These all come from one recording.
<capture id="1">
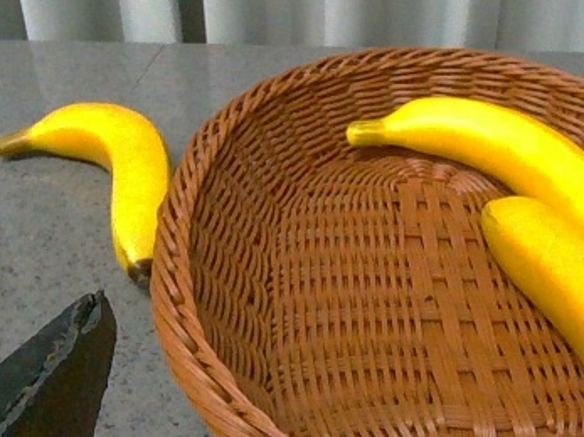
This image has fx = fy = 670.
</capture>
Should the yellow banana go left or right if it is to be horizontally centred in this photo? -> Left
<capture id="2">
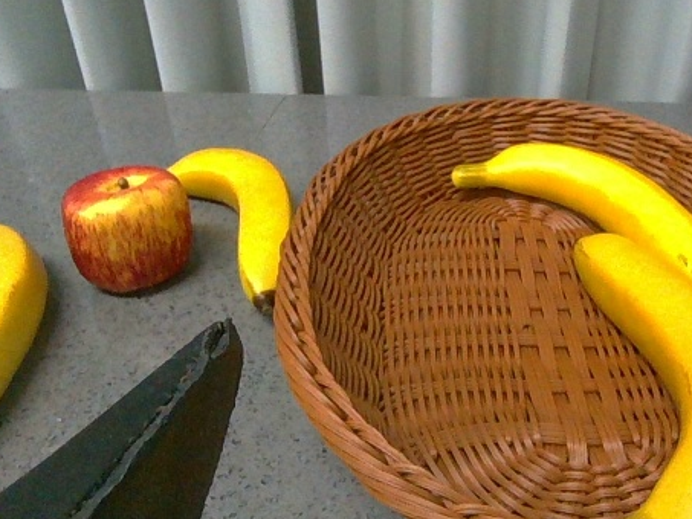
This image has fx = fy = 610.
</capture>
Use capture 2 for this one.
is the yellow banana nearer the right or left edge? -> Right
